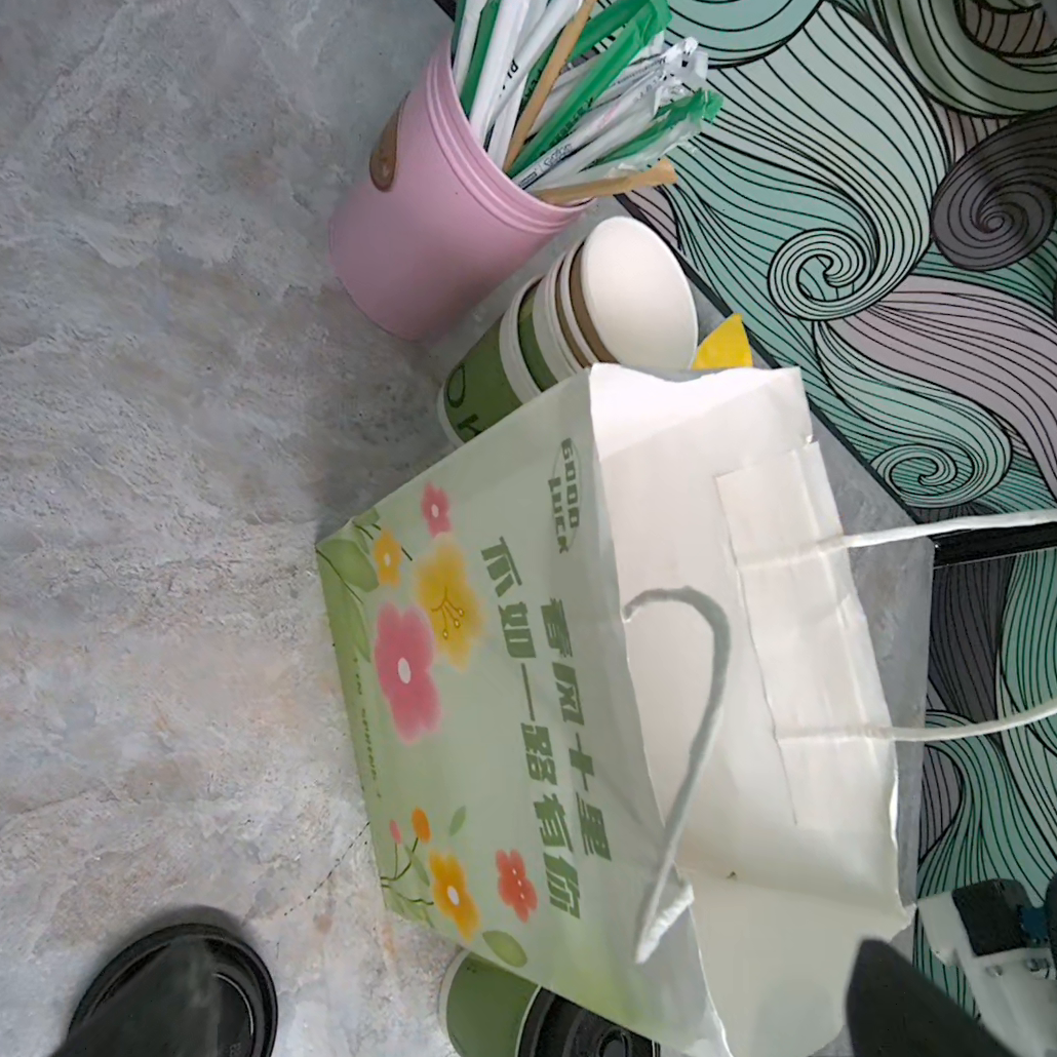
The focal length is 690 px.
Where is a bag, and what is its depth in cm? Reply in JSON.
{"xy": [604, 649], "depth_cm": 21.1}
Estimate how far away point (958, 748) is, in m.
0.887
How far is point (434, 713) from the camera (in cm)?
31.8
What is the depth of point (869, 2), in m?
0.516
